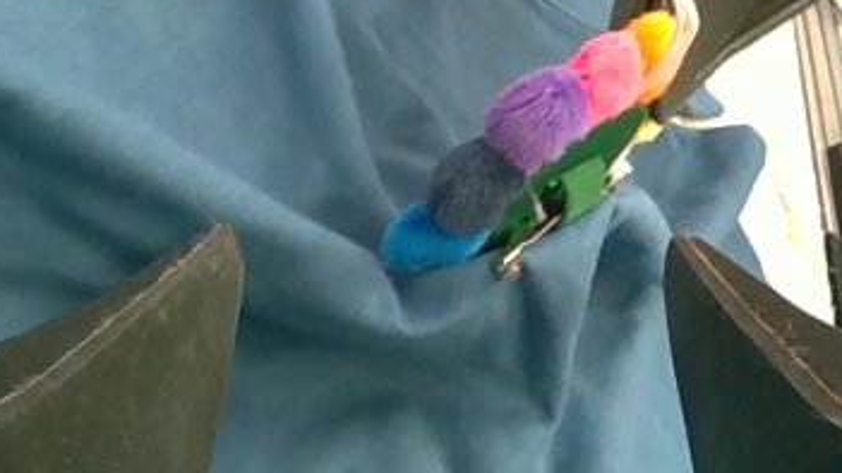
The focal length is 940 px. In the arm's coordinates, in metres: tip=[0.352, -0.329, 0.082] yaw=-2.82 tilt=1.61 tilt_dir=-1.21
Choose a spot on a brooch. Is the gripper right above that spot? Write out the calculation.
Brooch: pixel (543, 140)
Where the gripper would land: (239, 386)
Error right in the picture ≈ 0.005 m
Error up in the picture ≈ 0.017 m
Picture right, in the arm's axes = (cos(yaw), sin(yaw)) = (cos(-2.82), sin(-2.82)) = (-0.949, -0.316)
Picture up, in the arm's axes = (-sin(yaw), cos(yaw)) = (0.316, -0.949)
Move = error right × picture right + error up × picture up = 0.005 × (-0.949, -0.316) + 0.017 × (0.316, -0.949) = (0.001, -0.018) m
New position = tip + move = (0.352, -0.329) + (0.001, -0.018) = (0.353, -0.347) m
Length of the move = √(0.001² + (-0.018)²) = 0.018 m
Lined up (within 0.02 m)? 0.018 < 0.02, so yes
